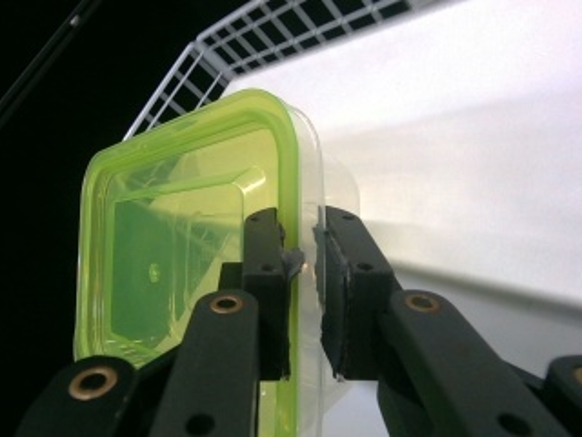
- Distance of pixel (228,319) from the lens?
- 0.067 m
- how far away is pixel (0,79) from the camera in this shot
- 0.917 m
- What's the depth to pixel (24,397)?
- 1.031 m
- please estimate depth for pixel (26,288)
- 1.006 m
- Judge whether pixel (4,119) lies more than 2.2 m away from the camera. Return a boolean.
- False
